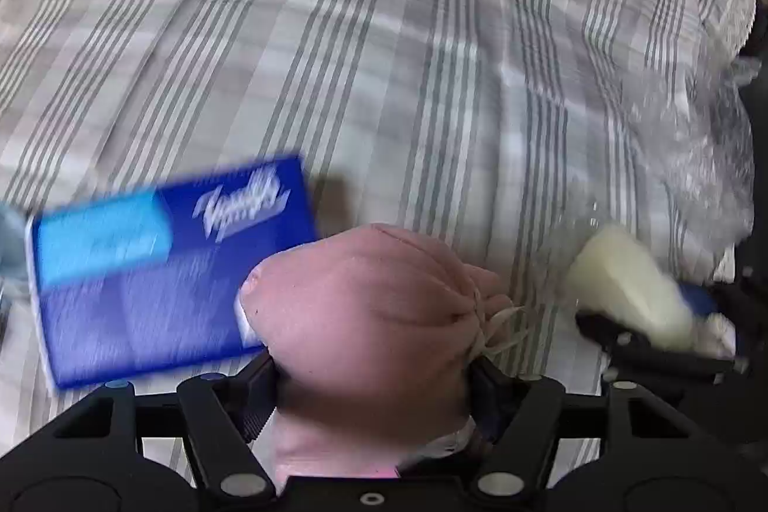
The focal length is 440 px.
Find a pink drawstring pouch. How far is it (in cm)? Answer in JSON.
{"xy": [370, 305], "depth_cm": 11.9}
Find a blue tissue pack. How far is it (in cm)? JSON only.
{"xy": [165, 265], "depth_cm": 17.6}
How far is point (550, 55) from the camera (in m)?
0.359
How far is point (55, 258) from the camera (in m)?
0.167
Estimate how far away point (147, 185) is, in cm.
24.2
